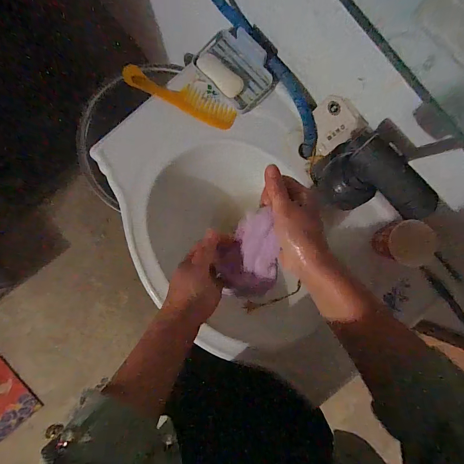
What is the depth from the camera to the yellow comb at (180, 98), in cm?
52.7
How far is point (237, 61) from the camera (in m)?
0.508
